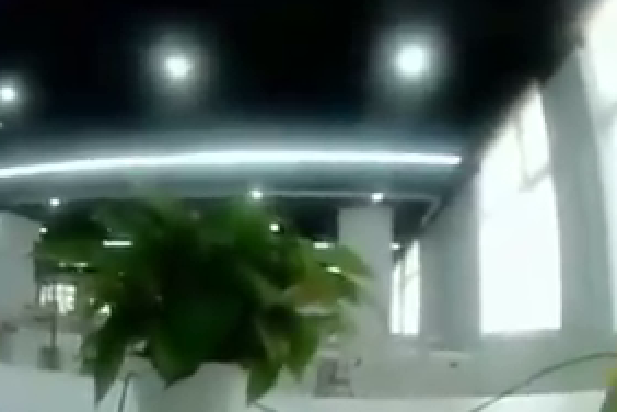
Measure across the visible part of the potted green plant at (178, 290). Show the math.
Physical size ≈ 24.7 cm
Edges: (95, 215), (277, 380)
Size in pixels = √((277 − 95)² + (380 − 215)²) = 246 px
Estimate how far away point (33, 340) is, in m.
3.80
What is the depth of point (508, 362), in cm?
337.2
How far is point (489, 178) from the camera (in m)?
4.05
